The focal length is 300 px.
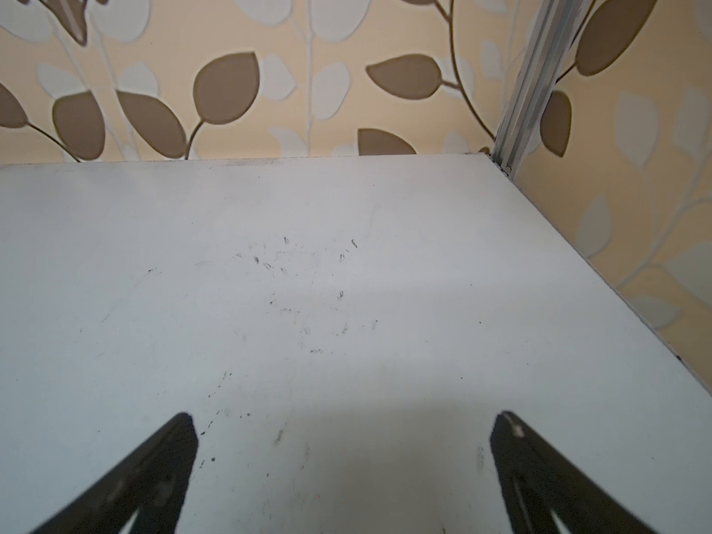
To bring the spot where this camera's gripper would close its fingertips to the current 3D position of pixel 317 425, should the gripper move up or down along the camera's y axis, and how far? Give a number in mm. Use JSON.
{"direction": "down", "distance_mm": 43}

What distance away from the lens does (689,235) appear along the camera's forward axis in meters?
0.282

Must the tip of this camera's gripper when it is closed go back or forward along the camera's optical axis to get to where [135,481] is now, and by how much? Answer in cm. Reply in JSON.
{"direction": "back", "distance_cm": 2.8}

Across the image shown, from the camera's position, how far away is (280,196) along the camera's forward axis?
36.9 cm

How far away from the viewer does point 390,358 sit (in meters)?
0.220

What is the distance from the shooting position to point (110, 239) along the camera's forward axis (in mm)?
300

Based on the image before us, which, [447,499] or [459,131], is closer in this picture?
[447,499]

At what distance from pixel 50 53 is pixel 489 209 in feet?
1.894

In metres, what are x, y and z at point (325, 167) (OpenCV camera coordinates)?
(-0.043, -0.135, 0.427)

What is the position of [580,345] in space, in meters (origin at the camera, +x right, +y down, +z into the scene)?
(0.168, 0.055, 0.235)

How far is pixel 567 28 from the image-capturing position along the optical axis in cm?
38.3

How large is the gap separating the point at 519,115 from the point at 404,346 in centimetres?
40.2

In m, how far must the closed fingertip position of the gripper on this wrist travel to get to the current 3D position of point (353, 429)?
0.101

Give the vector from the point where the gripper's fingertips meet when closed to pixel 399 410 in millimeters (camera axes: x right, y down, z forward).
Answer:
(33, 37, 99)

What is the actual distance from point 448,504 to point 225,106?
19.03 inches

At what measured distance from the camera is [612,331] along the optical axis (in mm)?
245

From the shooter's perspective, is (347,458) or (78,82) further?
(78,82)

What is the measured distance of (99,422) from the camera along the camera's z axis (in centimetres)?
18.0

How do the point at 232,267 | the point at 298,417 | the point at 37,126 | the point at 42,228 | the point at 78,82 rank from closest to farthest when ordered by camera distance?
the point at 298,417 → the point at 232,267 → the point at 42,228 → the point at 78,82 → the point at 37,126

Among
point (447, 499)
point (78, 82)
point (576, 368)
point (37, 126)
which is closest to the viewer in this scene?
point (447, 499)

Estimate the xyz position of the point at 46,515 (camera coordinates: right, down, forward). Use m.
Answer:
(-0.158, 0.118, 0.149)

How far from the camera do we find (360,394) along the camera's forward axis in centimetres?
20.0

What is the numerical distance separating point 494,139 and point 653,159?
0.734 feet

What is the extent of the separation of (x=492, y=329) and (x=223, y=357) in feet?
0.672

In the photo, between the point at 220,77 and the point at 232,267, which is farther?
the point at 220,77

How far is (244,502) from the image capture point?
0.517ft

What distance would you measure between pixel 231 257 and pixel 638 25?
0.468 metres
